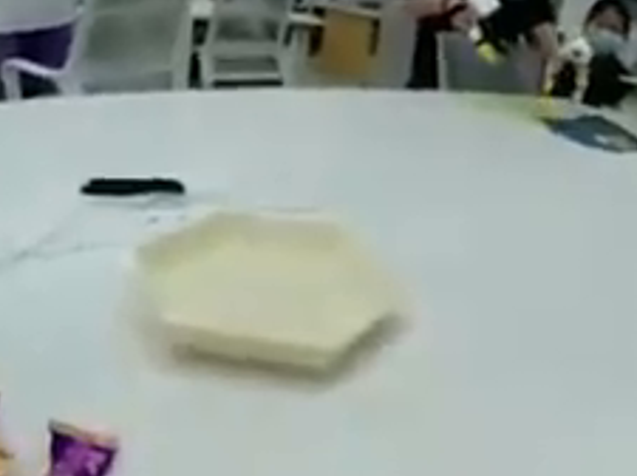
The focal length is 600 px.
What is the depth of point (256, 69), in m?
3.077
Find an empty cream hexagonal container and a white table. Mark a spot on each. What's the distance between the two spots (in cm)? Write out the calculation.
Empty cream hexagonal container: pixel (264, 290), depth ≈ 49.9 cm
White table: pixel (559, 406), depth ≈ 41.4 cm
Gap in the image plane ≈ 24.0 cm
Depth gap = 49.9 - 41.4 = 8.5 cm
Distance = √(gap in the image plane² + depth gap²) = √(24.0² + 8.5²) = 25.5 cm
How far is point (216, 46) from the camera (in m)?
2.877
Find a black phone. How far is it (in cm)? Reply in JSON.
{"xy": [134, 188], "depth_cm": 63.3}
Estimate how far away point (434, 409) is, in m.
0.395
